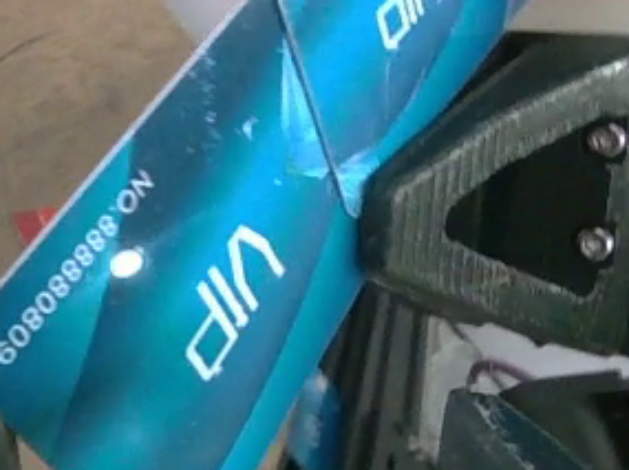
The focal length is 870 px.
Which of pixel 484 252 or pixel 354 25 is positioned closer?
pixel 354 25

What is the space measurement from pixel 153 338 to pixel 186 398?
0.010 m

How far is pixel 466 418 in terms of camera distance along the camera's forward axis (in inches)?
3.63

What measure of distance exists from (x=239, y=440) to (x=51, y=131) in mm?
351

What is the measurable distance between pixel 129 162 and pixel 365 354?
20.61 inches

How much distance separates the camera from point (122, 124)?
0.499m

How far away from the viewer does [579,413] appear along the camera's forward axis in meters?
0.423

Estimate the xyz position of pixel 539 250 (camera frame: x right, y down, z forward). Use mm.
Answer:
(46, 3, 185)

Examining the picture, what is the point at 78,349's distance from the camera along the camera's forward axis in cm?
9.8

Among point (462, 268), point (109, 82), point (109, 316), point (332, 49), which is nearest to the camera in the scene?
point (109, 316)

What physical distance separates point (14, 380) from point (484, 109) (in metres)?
0.097

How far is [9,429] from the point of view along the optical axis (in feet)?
0.308

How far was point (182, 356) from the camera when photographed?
0.110 meters

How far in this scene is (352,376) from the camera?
59.7cm

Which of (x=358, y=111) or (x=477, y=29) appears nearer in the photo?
(x=358, y=111)

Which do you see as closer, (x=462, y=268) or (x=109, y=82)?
(x=462, y=268)

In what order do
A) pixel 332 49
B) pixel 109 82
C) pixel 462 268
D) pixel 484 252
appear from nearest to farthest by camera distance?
pixel 332 49
pixel 462 268
pixel 484 252
pixel 109 82

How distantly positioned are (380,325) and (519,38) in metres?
0.478

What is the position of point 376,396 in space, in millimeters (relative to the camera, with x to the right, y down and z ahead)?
(39, 103, 582)

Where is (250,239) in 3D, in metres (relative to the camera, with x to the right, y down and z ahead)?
(-0.009, 0.000, 0.117)

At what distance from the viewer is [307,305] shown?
12.9 cm

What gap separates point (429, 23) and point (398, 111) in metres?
0.017

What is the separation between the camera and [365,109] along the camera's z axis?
134 millimetres
